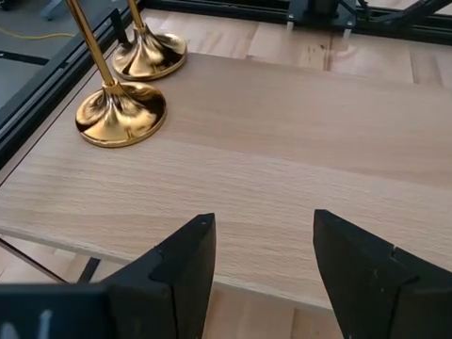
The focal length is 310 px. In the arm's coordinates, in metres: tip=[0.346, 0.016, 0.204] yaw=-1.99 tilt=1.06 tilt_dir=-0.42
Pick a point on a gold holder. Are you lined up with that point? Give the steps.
Gold holder: pixel (121, 114)
Where the gripper would land if lowered vertically: (258, 287)
Gap right in the picture ≈ -0.093 m
Gap up in the picture ≈ 0.114 m
Picture right, in the arm's axes = (cos(yaw), sin(yaw)) = (cos(-1.99), sin(-1.99)) = (-0.407, -0.913)
Picture up, in the arm's axes = (-sin(yaw), cos(yaw)) = (0.913, -0.407)
Move = gap right · picture right + gap up · picture up = -0.093 · (-0.407, -0.913) + 0.114 · (0.913, -0.407) = (0.142, 0.039) m
Goal = tip + move = (0.346, 0.016) + (0.142, 0.039) = (0.488, 0.055) m
Distance to move = √(0.142² + 0.039²) = 0.147 m
Lined up (within 0.02 m)? 0.147 ≥ 0.02, so no
